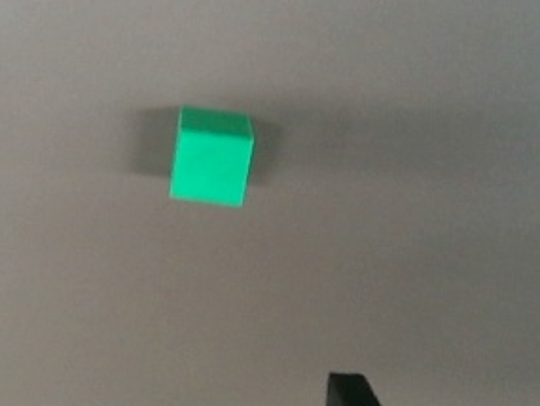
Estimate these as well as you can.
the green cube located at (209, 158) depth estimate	33.2 centimetres.
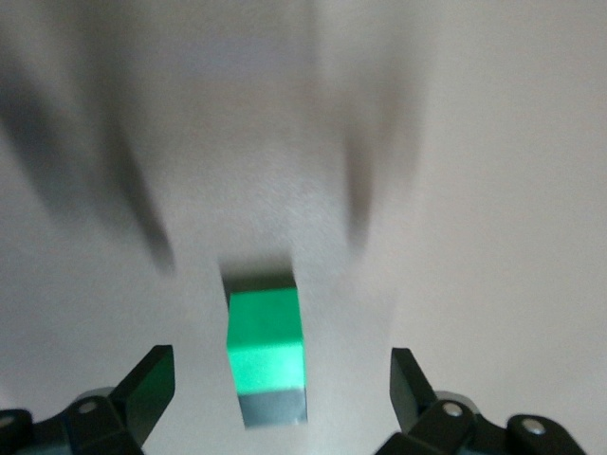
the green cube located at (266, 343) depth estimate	14.7 centimetres.
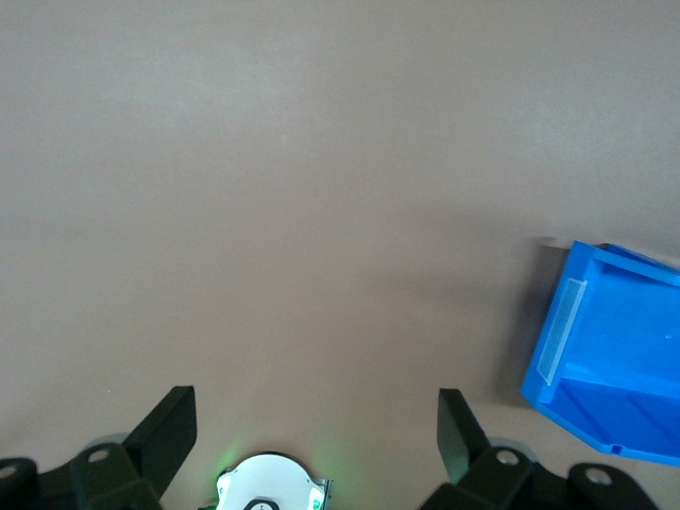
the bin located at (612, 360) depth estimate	62.9 centimetres.
